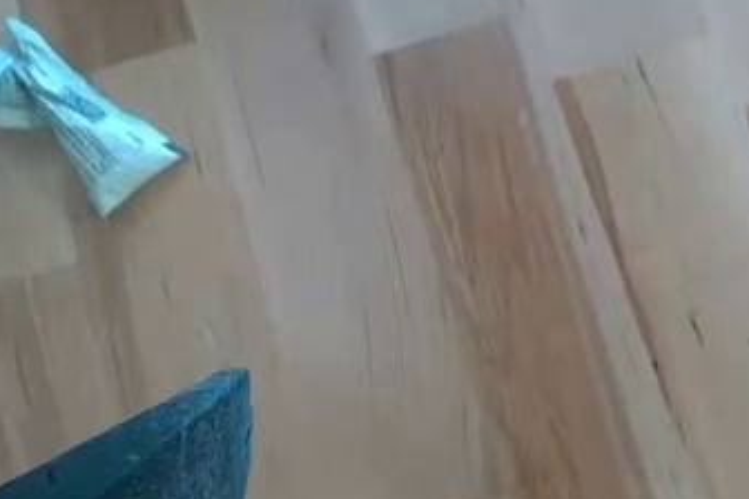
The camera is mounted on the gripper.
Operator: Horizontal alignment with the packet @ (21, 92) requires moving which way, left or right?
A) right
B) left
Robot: B
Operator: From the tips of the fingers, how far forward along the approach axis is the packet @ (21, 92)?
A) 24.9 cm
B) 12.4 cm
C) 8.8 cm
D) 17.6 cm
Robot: C
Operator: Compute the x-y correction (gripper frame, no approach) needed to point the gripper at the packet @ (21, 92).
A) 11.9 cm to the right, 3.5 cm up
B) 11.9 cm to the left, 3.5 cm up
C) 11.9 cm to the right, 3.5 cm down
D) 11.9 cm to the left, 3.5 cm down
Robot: B
